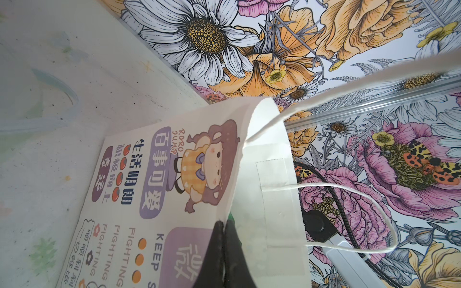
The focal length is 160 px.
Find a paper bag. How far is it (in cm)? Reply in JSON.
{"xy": [173, 171], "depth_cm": 15.5}
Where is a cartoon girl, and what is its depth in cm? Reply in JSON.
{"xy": [207, 162], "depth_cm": 13.5}
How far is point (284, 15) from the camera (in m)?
0.373
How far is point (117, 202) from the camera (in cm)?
18.7
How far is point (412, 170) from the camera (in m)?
0.567
